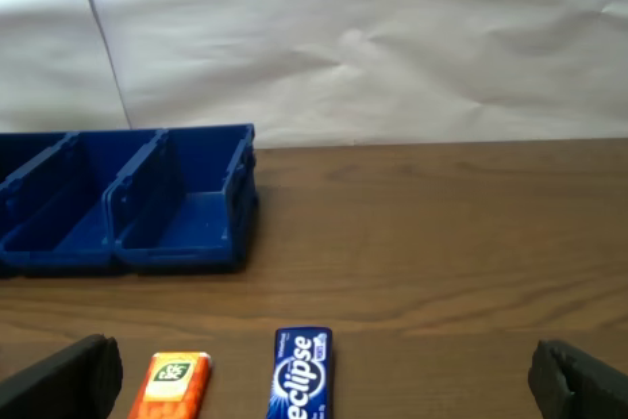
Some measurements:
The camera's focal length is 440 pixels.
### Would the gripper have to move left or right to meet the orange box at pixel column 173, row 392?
left

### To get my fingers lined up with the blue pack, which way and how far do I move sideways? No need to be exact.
left 2 cm

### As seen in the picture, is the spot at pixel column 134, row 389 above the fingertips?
no

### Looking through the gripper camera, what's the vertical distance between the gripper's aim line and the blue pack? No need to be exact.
down 13 cm

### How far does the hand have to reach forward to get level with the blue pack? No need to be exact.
9 cm

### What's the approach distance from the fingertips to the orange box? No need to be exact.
10 cm

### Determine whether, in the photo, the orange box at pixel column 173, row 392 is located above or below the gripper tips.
below

